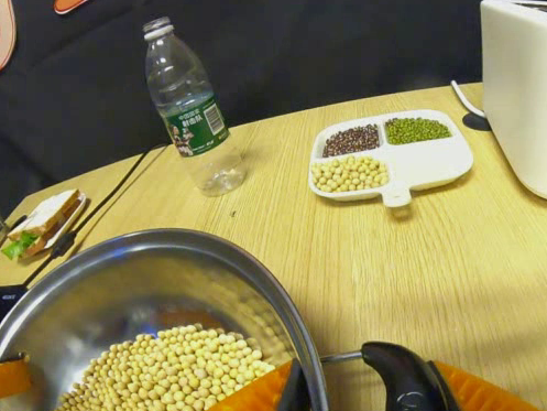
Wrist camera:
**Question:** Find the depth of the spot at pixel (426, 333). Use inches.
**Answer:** 7

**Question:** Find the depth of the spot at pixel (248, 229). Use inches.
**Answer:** 13

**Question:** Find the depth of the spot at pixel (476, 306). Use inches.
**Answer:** 7

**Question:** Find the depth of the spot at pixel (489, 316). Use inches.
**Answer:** 6

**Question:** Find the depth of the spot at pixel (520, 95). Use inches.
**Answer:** 8

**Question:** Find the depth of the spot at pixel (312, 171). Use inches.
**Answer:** 13

